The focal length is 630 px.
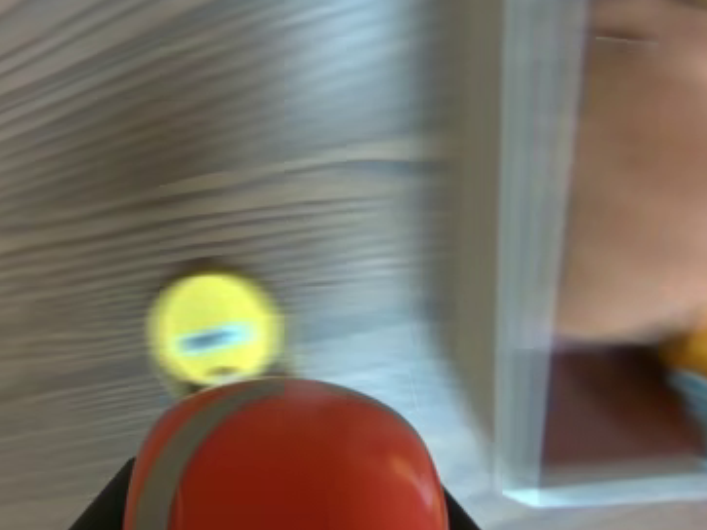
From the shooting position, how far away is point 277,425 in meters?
0.072

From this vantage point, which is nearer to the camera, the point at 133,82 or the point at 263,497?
the point at 263,497

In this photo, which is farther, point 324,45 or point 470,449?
point 470,449

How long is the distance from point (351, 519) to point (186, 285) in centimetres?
20.3

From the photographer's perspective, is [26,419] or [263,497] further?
[26,419]

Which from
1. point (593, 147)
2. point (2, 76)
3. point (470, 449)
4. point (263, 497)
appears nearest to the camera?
point (263, 497)

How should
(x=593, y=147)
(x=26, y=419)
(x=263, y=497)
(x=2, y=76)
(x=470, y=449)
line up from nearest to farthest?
(x=263, y=497), (x=593, y=147), (x=2, y=76), (x=26, y=419), (x=470, y=449)

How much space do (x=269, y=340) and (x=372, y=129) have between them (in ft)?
0.318

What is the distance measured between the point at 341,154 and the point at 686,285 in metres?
0.128

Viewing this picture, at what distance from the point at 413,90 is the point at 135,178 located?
0.115 metres

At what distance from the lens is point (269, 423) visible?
0.072 metres

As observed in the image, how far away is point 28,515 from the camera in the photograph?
11.57 inches

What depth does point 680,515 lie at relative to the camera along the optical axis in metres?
0.340

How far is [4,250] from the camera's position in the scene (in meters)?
0.249

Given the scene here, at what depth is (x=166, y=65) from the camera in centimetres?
23.3

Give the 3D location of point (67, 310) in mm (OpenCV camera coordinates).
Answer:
(-124, 20, 261)

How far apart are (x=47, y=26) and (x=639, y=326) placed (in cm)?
22.9

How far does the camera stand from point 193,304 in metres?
0.258

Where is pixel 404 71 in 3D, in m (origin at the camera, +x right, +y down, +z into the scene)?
(0.019, -0.074, 0.246)

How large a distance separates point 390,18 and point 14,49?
141 mm

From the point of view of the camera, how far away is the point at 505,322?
20.3 centimetres

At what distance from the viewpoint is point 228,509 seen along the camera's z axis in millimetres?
67

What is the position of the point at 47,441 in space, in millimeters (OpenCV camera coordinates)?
(-143, 82, 281)
